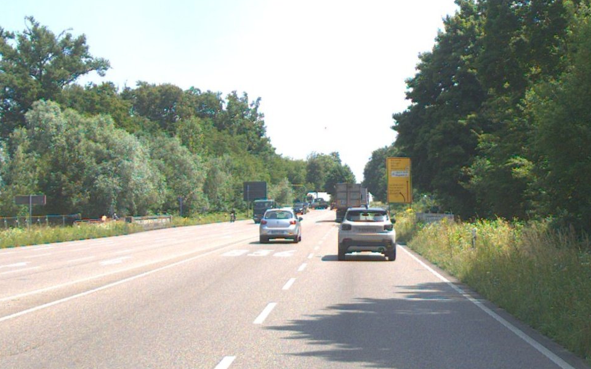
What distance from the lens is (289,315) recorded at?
48.8ft

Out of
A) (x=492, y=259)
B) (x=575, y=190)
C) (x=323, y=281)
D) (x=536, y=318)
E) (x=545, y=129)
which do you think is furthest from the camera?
(x=575, y=190)

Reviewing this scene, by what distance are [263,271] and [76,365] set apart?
15618 mm

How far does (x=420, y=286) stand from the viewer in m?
20.7

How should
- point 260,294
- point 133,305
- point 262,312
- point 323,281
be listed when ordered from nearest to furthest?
point 262,312 < point 133,305 < point 260,294 < point 323,281

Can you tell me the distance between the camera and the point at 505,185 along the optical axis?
200 feet

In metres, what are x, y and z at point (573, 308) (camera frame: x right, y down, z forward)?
(3.49, 1.48, 12.25)

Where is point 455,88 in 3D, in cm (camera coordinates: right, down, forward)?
(1283, -733, 7882)

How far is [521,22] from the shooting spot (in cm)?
5075

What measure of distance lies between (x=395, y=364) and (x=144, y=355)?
8.95 ft

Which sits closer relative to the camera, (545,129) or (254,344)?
(254,344)

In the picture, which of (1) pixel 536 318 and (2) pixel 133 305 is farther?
(2) pixel 133 305

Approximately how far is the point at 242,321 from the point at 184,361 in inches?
139

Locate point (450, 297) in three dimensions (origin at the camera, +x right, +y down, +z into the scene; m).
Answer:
(2.82, 1.96, 17.88)

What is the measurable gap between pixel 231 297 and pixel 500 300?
4892 mm

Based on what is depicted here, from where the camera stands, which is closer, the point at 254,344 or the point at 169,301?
the point at 254,344

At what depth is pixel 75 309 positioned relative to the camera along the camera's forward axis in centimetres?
1598

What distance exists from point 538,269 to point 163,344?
6.47 metres

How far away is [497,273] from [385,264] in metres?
11.0

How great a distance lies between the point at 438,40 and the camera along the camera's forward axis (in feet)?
260

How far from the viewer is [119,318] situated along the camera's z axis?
47.8 ft

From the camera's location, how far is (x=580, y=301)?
12.0m

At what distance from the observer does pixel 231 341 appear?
12.0 m
